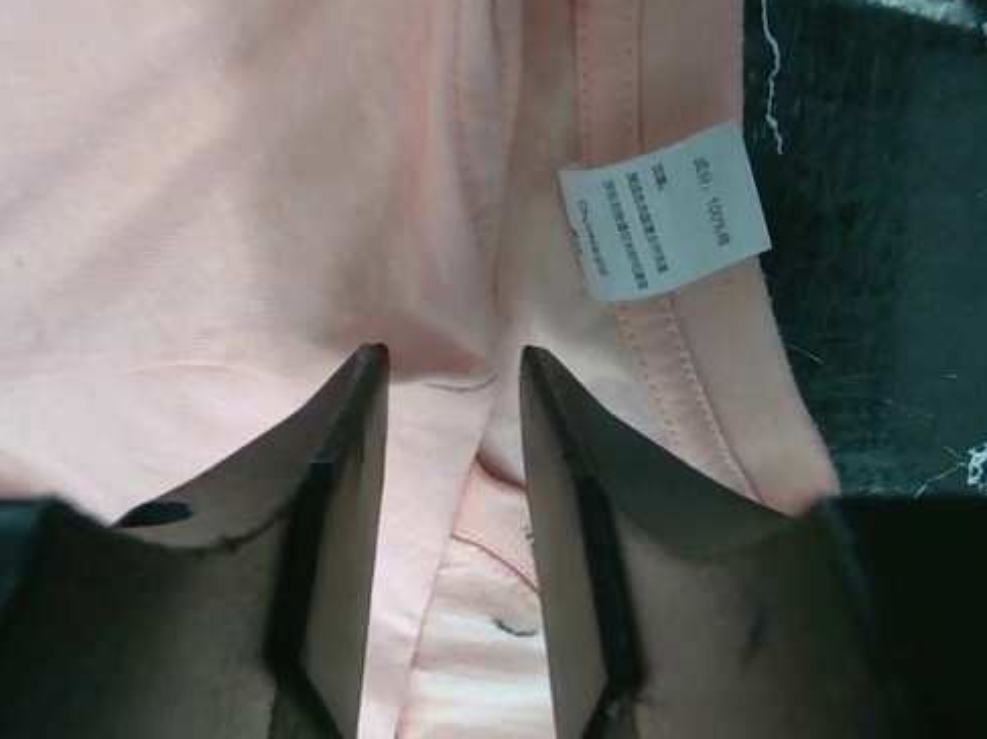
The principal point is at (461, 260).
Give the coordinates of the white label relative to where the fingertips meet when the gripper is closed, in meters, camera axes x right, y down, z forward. (0.037, -0.026, -0.012)
